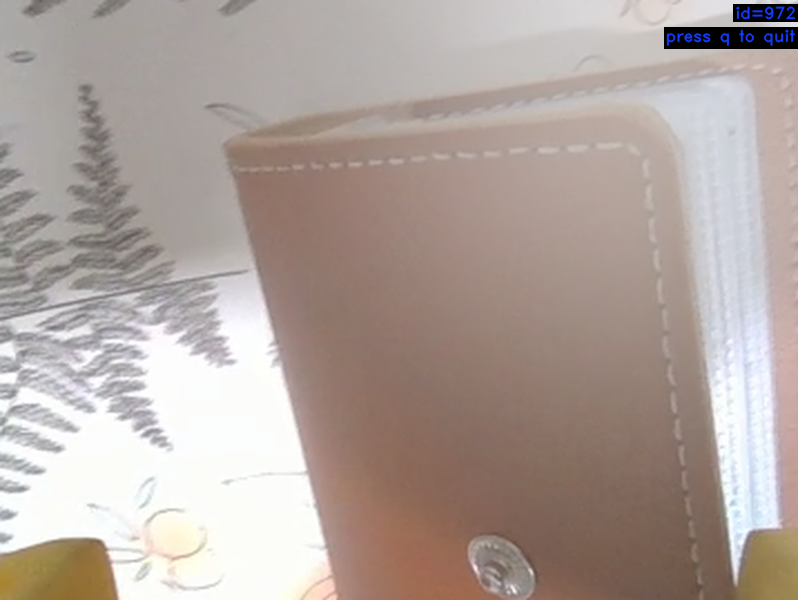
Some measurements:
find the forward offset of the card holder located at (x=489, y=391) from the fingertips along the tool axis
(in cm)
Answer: 1.6 centimetres.
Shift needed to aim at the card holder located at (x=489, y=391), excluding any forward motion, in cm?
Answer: 0.8 centimetres right, 1.3 centimetres up.
